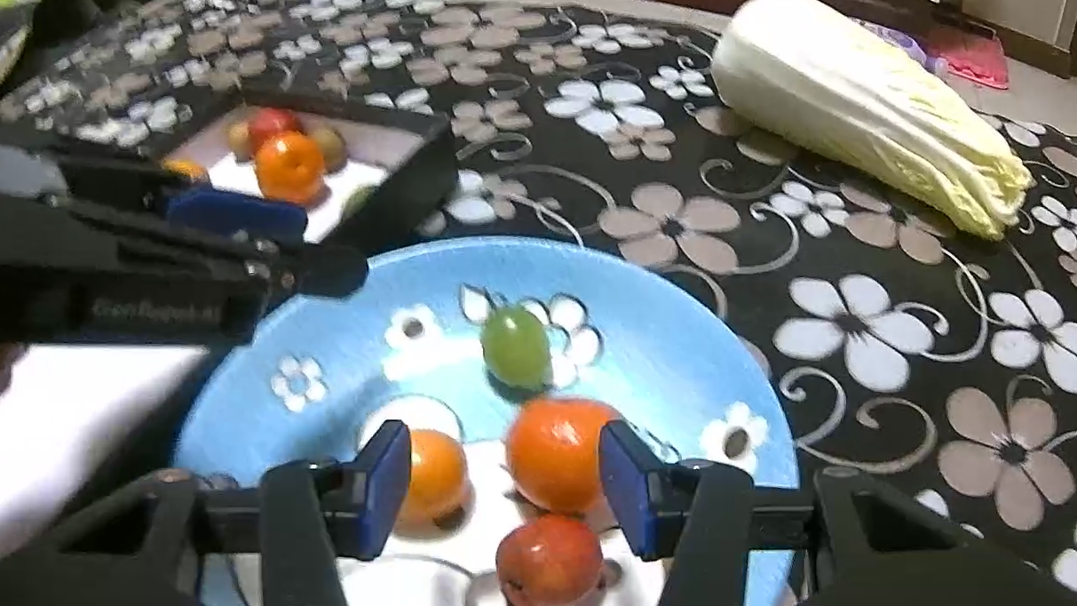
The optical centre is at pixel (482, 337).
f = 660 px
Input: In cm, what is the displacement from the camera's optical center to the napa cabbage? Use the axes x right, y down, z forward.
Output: [19.1, -8.7, 30.5]
